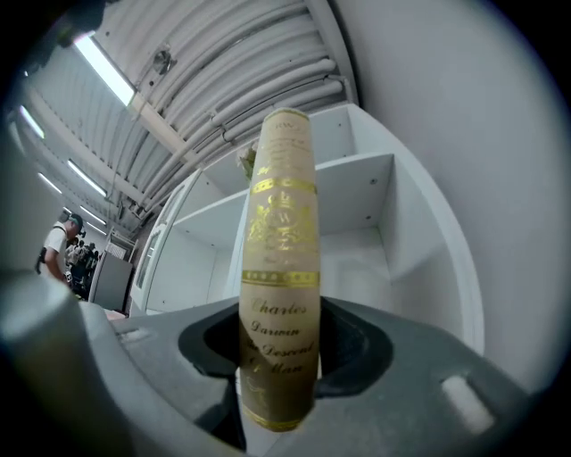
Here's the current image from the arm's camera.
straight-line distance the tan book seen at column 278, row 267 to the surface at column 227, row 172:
690 mm.
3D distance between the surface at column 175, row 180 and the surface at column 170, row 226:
1644 mm.
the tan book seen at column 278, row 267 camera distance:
70 mm.
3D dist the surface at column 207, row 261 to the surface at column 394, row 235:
682 mm.
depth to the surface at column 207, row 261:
548 mm.
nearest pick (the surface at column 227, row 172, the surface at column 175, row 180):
The surface at column 227, row 172.
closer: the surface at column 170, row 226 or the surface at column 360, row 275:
The surface at column 360, row 275.
